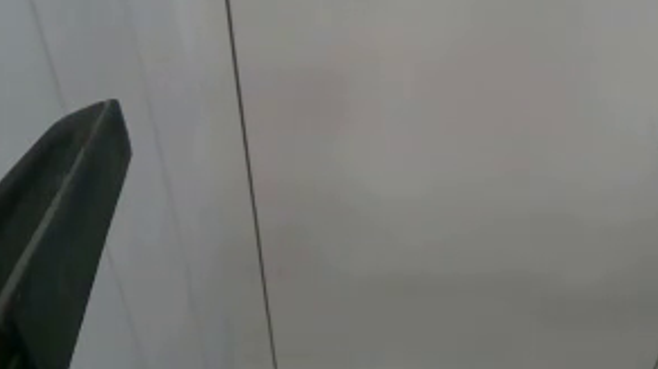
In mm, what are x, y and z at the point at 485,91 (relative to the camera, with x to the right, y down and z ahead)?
(114, -68, 528)

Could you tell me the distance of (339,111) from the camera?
1.767 ft

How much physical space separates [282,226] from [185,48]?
18.5 centimetres

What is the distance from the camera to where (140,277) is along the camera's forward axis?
16.72 inches

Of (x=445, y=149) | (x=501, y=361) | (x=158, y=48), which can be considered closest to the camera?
(x=158, y=48)

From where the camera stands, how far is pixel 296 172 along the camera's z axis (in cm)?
57.9

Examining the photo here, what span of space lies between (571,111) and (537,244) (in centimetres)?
14.8

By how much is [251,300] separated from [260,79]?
251 millimetres

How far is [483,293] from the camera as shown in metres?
0.692

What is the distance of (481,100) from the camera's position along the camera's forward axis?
21.04 inches

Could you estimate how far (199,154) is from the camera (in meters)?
0.547

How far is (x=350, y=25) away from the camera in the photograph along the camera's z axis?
48.9cm

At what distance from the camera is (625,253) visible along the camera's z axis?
0.652m

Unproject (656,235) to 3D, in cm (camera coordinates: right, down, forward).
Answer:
(28.8, 4.4, 63.6)

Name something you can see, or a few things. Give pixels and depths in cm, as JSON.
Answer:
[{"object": "white cabinet doors", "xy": [530, 77], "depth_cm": 52.1}]

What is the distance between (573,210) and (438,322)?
0.608 feet

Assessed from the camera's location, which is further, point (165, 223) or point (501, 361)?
point (501, 361)

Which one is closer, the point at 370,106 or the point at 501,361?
the point at 370,106
